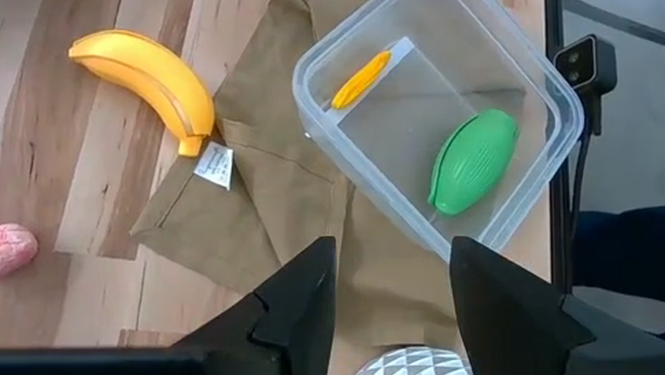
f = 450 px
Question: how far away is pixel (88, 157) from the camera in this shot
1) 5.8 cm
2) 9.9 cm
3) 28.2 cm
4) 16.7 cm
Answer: 3) 28.2 cm

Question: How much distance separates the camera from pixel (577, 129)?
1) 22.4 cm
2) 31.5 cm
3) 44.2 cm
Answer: 2) 31.5 cm

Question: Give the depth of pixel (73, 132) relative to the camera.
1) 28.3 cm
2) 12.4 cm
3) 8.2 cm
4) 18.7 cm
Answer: 1) 28.3 cm

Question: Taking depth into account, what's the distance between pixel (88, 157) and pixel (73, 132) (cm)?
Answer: 1.8 cm

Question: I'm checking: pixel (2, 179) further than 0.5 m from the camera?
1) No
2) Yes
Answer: 1) No

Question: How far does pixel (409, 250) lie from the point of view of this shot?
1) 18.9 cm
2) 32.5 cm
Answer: 2) 32.5 cm

